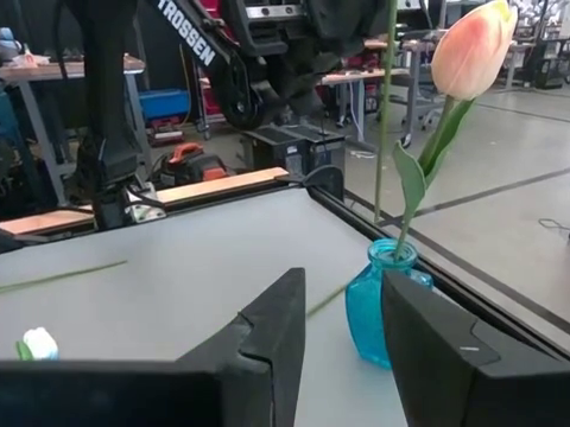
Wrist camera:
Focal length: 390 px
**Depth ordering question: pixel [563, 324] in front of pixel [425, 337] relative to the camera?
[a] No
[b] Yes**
a

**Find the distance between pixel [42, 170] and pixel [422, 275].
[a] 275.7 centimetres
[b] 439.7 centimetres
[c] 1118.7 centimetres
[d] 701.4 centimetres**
a

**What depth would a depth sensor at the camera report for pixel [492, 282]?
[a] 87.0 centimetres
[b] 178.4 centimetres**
b

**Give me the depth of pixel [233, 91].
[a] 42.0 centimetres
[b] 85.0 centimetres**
a

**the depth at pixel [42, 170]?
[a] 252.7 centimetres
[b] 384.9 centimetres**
a

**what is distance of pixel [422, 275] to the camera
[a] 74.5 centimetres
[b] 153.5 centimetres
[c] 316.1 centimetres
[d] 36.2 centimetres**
d

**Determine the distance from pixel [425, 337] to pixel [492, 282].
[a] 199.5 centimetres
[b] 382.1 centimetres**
a

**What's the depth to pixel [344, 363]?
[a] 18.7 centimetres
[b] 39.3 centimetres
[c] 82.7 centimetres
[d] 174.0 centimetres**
b

